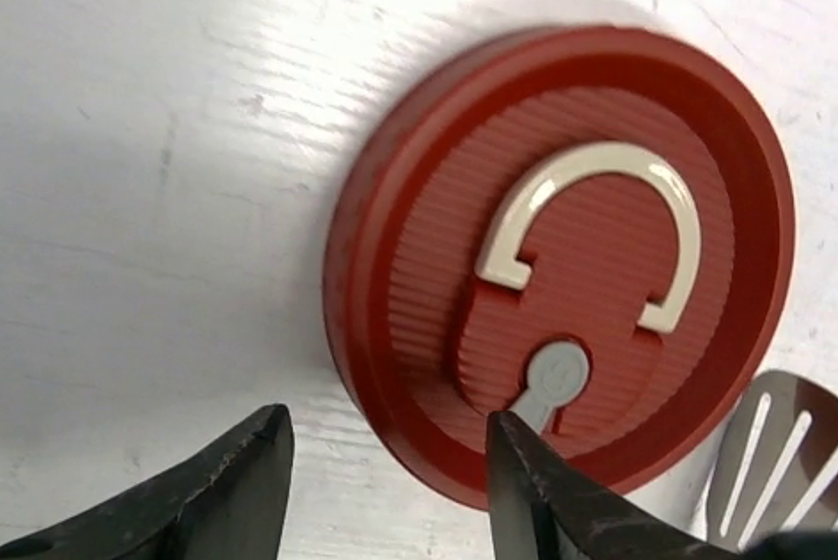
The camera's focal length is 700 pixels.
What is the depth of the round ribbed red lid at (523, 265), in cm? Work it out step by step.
Actual size ~ 11.5 cm
Edge pixels: (323, 286), (792, 239)
Size in the image = sqrt((792 - 323)**2 + (286 - 239)**2) = 471 px
Distance = focal length * actual size / size in the image = 700 * 11.5 / 471 = 17.1 cm
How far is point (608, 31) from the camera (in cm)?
14.1
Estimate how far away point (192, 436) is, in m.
0.162
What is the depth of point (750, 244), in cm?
17.3
